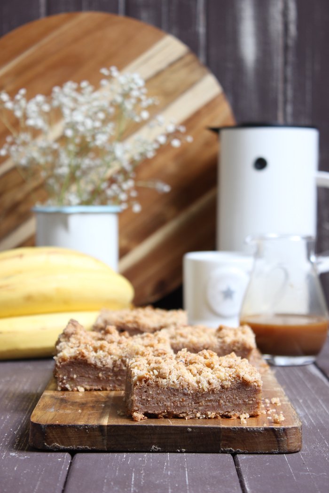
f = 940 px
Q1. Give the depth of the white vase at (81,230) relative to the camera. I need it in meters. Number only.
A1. 0.900

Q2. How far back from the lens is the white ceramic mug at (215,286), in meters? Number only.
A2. 0.858

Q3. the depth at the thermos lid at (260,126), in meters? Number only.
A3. 0.912

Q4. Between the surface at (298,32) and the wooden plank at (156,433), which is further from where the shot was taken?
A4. surface at (298,32)

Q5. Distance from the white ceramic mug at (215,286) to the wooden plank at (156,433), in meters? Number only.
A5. 0.281

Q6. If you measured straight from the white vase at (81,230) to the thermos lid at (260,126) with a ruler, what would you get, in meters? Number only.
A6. 0.201

